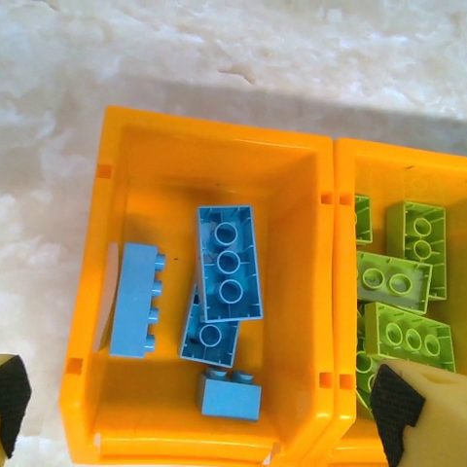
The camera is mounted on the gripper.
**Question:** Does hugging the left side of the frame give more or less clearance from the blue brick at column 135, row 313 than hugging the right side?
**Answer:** less

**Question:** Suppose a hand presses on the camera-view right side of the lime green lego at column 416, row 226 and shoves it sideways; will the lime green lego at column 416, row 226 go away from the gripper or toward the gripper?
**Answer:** toward the gripper

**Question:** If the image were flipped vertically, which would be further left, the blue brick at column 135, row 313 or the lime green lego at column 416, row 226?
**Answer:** the blue brick

